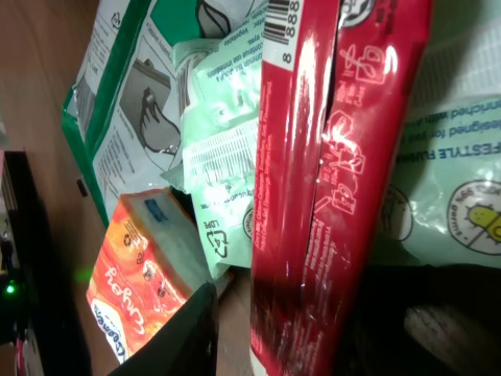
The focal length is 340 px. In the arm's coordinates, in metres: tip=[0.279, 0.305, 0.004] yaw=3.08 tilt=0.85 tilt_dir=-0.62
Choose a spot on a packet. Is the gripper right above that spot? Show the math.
Packet: at (149, 269)
Where the gripper would land: (272, 310)
Error right in the image ≈ -0.044 m
Error up in the image ≈ 0.005 m
Image right, in the arm's axes = (cos(yaw), sin(yaw)) = (cos(3.08), sin(3.08)) = (-0.998, 0.062)
Image up, in the arm's axes = (-sin(yaw), cos(yaw)) = (-0.062, -0.998)
Move = error right * image right + error up * image up = -0.044 * (-0.998, 0.062) + 0.005 * (-0.062, -0.998) = (0.044, -0.008) m
Target = tip + move = (0.279, 0.305) + (0.044, -0.008) = (0.323, 0.297) m
Distance to move = sqrt(0.044^2 + (-0.008)^2) = 0.045 m
Lined up (within 0.02 m)? 0.045 >= 0.02, so no
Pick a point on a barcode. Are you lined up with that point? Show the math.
Barcode: at (85, 97)
Where the gripper would land: (272, 310)
Error right in the image ≈ -0.149 m
Error up in the image ≈ 0.083 m
Image right, in the arm's axes = (cos(yaw), sin(yaw)) = (cos(3.08), sin(3.08)) = (-0.998, 0.062)
Image up, in the arm's axes = (-sin(yaw), cos(yaw)) = (-0.062, -0.998)
Move = error right * image right + error up * image up = -0.149 * (-0.998, 0.062) + 0.083 * (-0.062, -0.998) = (0.144, -0.092) m
Target = tip + move = (0.279, 0.305) + (0.144, -0.092) = (0.423, 0.213) m
Distance to move = sqrt(0.144^2 + (-0.092)^2) = 0.171 m
Lined up (within 0.02 m)? 0.171 >= 0.02, so no
